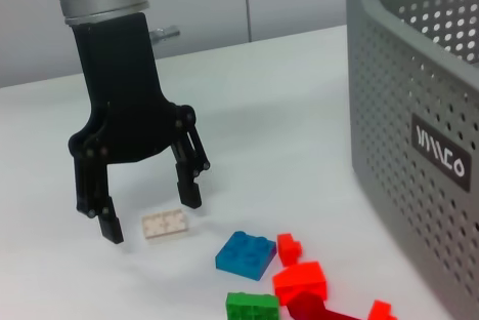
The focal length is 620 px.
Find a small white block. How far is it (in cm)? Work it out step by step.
Location: (163, 224)
Edges: (143, 228), (185, 219)
Apparent size = √((185 - 143)² + (228 - 219)²) = 43 px
True size ≈ 3.2 cm
Distance = focal length · true size / apparent size = 620 · 3.2 / 43 = 46.1 cm
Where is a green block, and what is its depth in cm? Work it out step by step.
Location: (245, 308)
Edges: (227, 306), (279, 310)
Apparent size = √((279 - 227)² + (310 - 306)²) = 52 px
True size ≈ 3.1 cm
Distance = focal length · true size / apparent size = 620 · 3.1 / 52 = 37.0 cm
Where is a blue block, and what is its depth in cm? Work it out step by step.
Location: (245, 256)
Edges: (223, 247), (271, 262)
Apparent size = √((271 - 223)² + (262 - 247)²) = 50 px
True size ≈ 3.4 cm
Distance = focal length · true size / apparent size = 620 · 3.4 / 50 = 42.2 cm
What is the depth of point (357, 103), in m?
0.442
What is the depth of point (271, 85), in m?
0.658
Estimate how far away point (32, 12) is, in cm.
75.3
